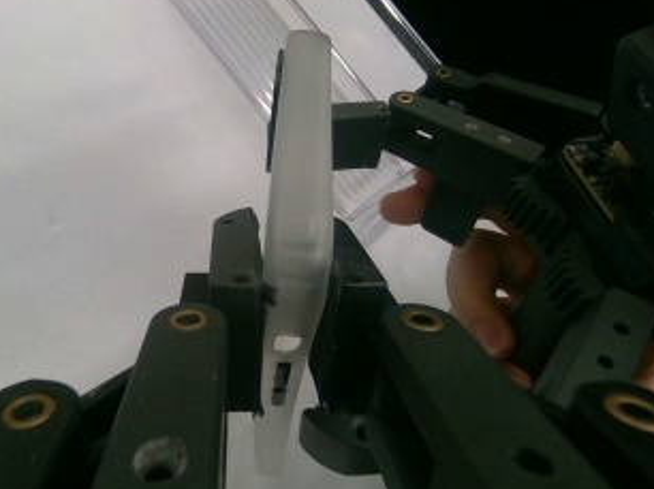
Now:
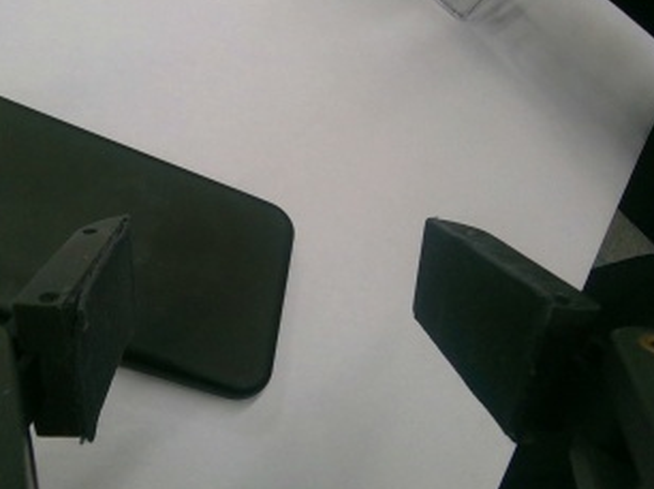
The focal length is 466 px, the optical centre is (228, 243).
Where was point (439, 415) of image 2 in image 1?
out of view
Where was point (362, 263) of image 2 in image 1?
out of view
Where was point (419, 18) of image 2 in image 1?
hidden
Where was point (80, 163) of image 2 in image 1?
out of view
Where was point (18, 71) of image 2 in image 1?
out of view
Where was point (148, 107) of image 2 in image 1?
out of view
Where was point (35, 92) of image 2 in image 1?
out of view
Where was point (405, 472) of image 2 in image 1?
out of view
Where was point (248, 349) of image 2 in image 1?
out of view
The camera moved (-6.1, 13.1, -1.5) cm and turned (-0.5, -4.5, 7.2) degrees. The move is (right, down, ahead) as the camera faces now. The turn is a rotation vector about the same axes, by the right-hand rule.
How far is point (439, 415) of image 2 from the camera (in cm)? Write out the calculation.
In image 1: out of view, so can't triangulate
Depth by eye: about 18.1 cm
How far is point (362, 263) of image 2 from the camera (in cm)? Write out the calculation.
In image 1: out of view, so can't triangulate
Depth by eye: about 20.1 cm
